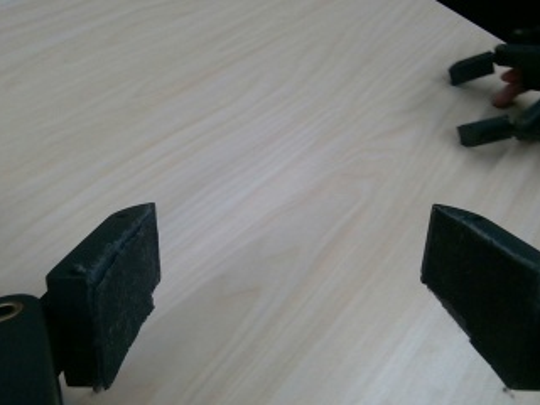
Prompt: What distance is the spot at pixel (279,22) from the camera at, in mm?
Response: The depth is 393 millimeters.

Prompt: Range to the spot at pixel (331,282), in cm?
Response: Roughly 24.7 centimeters from the viewpoint.

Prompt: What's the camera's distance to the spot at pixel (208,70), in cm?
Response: 33.5 centimeters or so.

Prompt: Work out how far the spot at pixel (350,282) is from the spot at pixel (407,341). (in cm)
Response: They're about 5.1 centimeters apart.

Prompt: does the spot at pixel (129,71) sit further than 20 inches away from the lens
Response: Nope.

